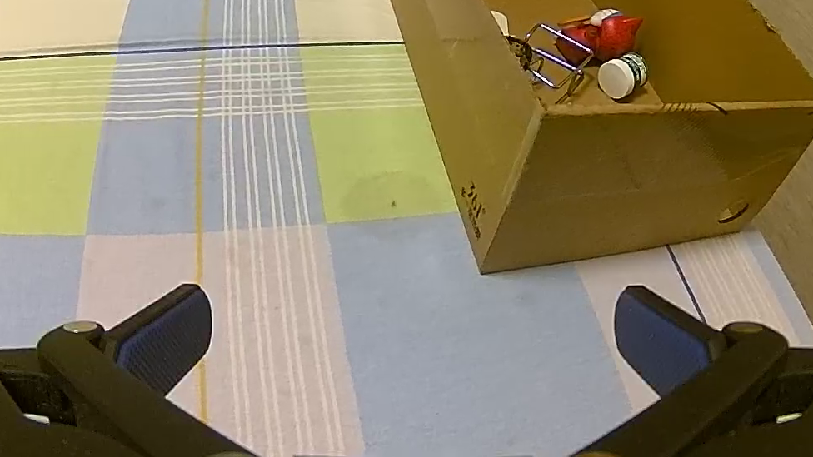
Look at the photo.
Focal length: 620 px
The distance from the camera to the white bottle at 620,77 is 48 cm.
